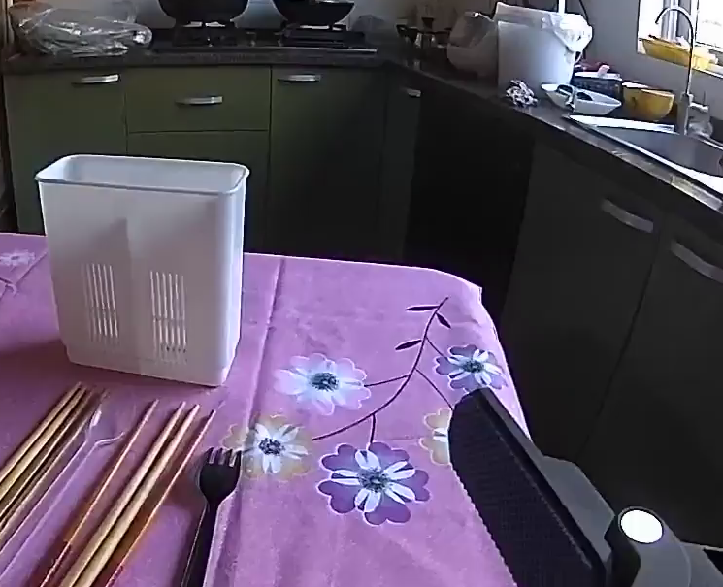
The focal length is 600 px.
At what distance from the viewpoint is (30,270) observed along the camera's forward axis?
21.97 inches

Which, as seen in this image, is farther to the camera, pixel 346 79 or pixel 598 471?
pixel 346 79

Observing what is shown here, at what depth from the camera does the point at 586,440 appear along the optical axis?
1.047 meters

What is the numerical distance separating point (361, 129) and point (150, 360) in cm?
168.0

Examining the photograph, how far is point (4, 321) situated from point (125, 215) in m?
0.210

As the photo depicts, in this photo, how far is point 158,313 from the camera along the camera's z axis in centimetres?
40.7

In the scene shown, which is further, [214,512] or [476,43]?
[476,43]

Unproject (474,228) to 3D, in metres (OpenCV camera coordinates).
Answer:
(0.286, -0.155, 1.480)

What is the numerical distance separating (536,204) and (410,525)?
3.146 feet

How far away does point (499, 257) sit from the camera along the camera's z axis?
136.6 cm

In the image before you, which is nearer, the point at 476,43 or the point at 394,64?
the point at 476,43

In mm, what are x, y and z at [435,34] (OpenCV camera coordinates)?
(319, -952, 2106)

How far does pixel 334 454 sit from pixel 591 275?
77.9 cm

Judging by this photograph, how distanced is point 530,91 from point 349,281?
0.888 m

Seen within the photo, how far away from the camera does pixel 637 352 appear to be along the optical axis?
0.912m

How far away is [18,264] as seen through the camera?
0.564 meters

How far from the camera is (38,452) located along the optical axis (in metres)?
0.345

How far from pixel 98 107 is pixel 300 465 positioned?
168.5 cm

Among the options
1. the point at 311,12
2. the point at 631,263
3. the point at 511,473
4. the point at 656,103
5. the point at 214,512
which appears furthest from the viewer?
the point at 311,12

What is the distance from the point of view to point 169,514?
327 mm

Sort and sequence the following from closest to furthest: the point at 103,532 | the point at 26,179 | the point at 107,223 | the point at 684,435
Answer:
the point at 103,532 → the point at 107,223 → the point at 684,435 → the point at 26,179

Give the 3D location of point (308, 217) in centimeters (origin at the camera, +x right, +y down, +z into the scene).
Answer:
(-18.8, -26.8, 210.8)

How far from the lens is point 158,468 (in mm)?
358
